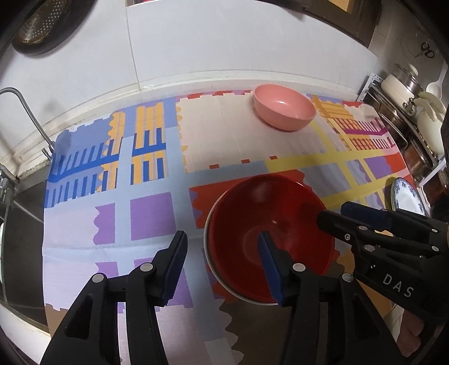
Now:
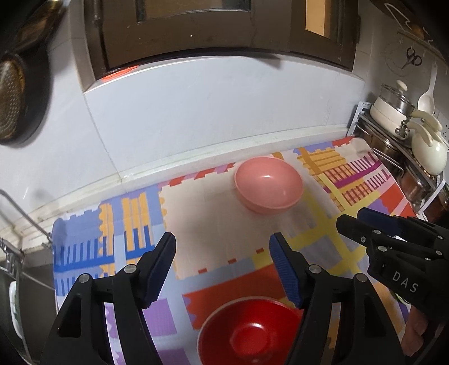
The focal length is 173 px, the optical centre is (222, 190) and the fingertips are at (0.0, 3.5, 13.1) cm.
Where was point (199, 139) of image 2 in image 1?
[222, 62]
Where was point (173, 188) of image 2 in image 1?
[191, 101]
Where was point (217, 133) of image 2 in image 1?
[238, 61]
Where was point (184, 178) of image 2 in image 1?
[202, 94]
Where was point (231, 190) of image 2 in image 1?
[247, 108]
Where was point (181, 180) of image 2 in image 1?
[199, 95]
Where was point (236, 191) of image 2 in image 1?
[252, 109]
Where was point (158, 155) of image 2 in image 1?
[180, 71]
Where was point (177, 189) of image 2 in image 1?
[194, 102]
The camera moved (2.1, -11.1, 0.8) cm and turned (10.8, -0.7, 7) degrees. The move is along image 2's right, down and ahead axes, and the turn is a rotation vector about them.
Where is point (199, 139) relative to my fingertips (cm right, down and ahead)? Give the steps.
Same point in image 1: (222, 62)
Lens distortion: too large to triangulate
Estimated depth ~ 33.6 cm
Right of the camera ~ -4.7 cm
Down from the camera ~ -10.4 cm
Offset = (right, down, depth) - fingertips = (-4.7, -10.4, 33.6) - (0.0, 3.5, 13.1) = (-4.7, -13.9, 20.5) cm
Between the fingers? no
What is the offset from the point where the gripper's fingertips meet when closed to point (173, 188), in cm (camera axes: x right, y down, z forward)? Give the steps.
Same point in image 1: (191, 101)
Lens distortion: too large to triangulate
Estimated depth ~ 34.5 cm
Right of the camera ~ -10.2 cm
Down from the camera ~ -0.4 cm
Offset = (right, down, depth) - fingertips = (-10.2, -0.4, 34.5) - (0.0, 3.5, 13.1) = (-10.2, -3.9, 21.4) cm
Between the fingers? no
